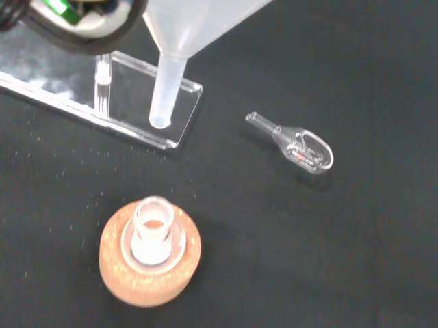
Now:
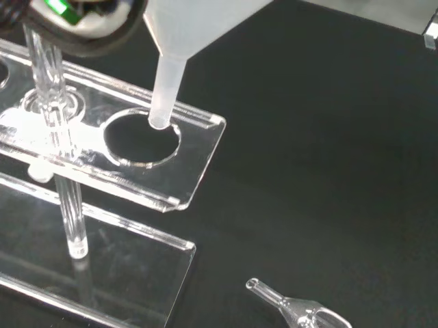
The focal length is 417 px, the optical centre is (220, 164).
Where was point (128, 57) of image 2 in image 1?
out of view
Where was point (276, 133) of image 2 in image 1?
[267, 14]
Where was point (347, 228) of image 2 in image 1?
[327, 90]
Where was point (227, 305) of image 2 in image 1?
[230, 132]
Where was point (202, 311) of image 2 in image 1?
[210, 134]
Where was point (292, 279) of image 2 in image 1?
[282, 120]
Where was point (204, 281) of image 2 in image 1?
[210, 114]
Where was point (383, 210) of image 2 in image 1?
[357, 80]
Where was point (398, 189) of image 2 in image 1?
[370, 67]
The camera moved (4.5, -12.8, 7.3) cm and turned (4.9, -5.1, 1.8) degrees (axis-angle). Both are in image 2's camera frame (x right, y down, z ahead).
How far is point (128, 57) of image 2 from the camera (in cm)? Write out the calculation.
In image 1: out of view, so can't triangulate
Estimated depth ≈ 59.3 cm
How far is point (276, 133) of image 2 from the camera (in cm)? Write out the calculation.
In image 1: (267, 14)
Lens distortion: small
With the camera's turn undone = (267, 14) rotated by (-4.9, 5.1, -1.8) degrees = (299, 50)
Parallax in y = 50 - 133 = -83 px
Pixels from centre = 50 - 164 = -114 px
Depth = (focal length * move down - pixels from centre * move ahead) / parallax = (417 * (-12.8) - (-114) * 7.3) / (-83) = (-5337.6 - (-832.2)) / (-83) = -4505.4 / (-83) = 54.3 cm
